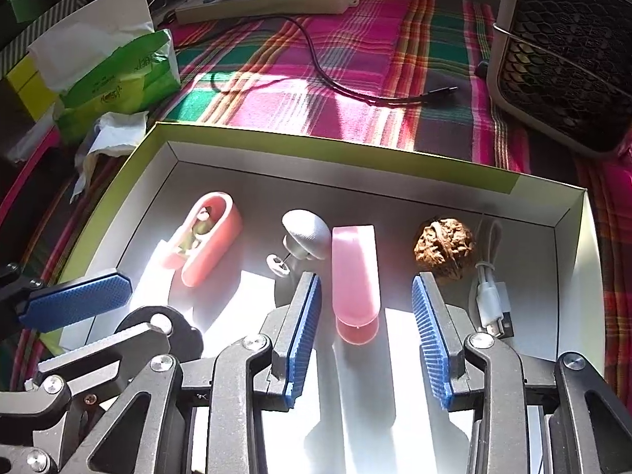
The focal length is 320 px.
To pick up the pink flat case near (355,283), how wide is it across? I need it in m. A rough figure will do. I'd say 0.02 m.
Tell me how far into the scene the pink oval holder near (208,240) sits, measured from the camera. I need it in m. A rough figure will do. 0.13 m or so.
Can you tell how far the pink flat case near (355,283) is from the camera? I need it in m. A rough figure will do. The depth is 0.11 m.
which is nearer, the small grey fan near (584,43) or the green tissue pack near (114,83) The small grey fan.
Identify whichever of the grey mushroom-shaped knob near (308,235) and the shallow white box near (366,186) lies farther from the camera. The shallow white box lies farther out.
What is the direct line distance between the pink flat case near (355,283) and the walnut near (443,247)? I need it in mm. About 38 mm, straight-line.
